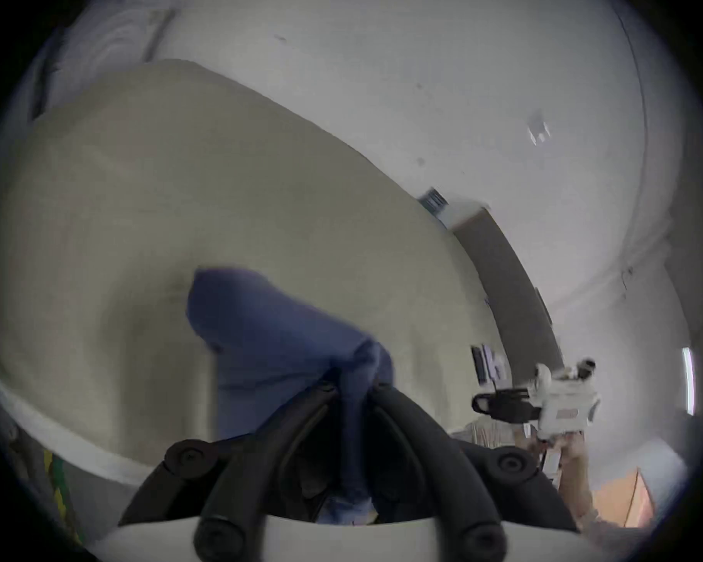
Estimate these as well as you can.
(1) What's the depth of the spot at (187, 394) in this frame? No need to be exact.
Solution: Close to 17 cm.
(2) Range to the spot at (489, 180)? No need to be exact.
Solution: Looks like 117 cm.
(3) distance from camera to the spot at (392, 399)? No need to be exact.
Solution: Maybe 8 cm.
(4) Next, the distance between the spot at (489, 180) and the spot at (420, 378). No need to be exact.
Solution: My estimate is 139 cm.
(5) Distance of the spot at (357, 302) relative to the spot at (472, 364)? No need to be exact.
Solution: About 52 cm apart.
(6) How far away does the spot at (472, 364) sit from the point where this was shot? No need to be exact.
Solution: 64 cm from the camera.
